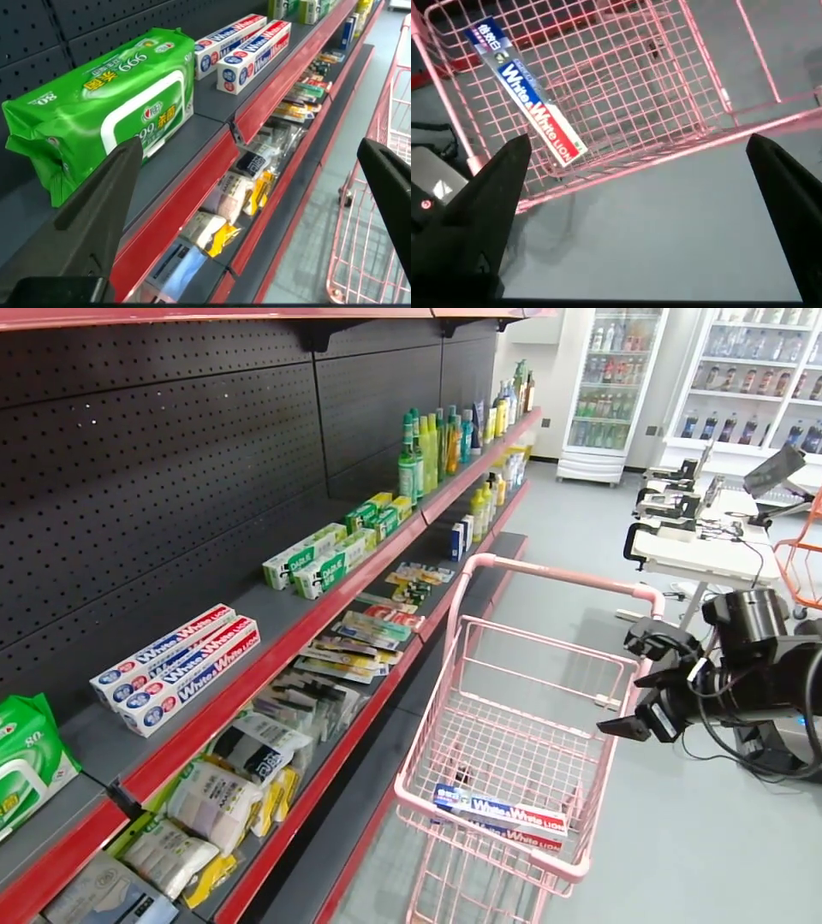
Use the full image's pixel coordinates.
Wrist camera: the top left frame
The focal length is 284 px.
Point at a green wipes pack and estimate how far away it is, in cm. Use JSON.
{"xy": [104, 102], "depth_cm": 23.5}
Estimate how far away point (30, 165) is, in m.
0.337
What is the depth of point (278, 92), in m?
0.469
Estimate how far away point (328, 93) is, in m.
1.193
